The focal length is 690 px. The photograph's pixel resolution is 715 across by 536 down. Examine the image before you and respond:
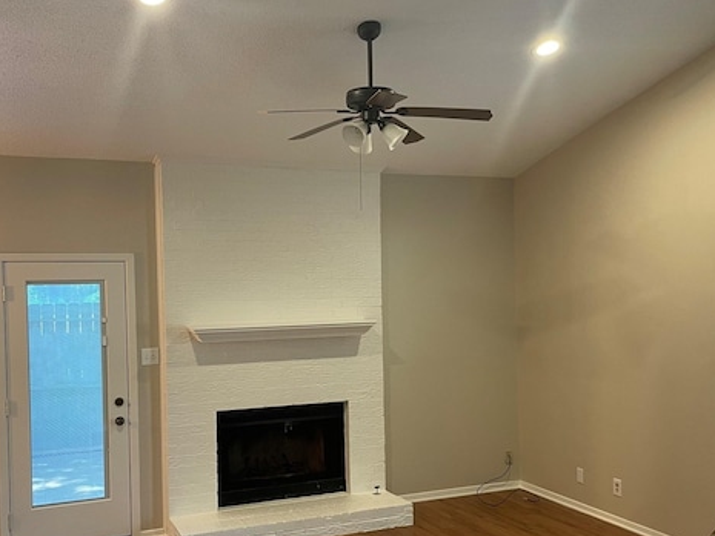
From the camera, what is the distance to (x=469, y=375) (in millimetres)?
6099

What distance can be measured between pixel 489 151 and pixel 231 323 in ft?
8.17

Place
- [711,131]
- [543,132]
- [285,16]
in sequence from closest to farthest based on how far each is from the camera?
1. [285,16]
2. [711,131]
3. [543,132]

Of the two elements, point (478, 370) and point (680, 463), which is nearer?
point (680, 463)

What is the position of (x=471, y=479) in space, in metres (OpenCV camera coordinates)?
(1.00, 1.87, 6.07)

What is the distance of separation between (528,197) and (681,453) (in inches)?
98.4

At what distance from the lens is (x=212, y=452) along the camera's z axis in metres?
5.00

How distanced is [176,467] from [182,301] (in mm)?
1210

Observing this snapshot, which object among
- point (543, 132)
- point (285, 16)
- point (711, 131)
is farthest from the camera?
point (543, 132)

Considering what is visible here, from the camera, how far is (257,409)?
5.21 m

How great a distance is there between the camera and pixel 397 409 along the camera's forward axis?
19.1 ft

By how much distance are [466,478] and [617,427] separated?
1.45m

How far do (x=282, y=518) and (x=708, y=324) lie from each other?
10.3 ft

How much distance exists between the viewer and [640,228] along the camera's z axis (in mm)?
5050

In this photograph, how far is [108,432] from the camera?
15.8ft

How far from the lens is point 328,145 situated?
5.15 m

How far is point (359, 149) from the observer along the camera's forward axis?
11.7 feet

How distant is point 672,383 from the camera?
4774mm

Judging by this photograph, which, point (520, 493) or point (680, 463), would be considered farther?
point (520, 493)

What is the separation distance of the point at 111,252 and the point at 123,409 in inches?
44.8

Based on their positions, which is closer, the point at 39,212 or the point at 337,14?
the point at 337,14

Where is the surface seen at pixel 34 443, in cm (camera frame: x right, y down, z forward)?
(-224, 122, 461)

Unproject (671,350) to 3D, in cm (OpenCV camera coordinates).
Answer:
(212, 57, 479)
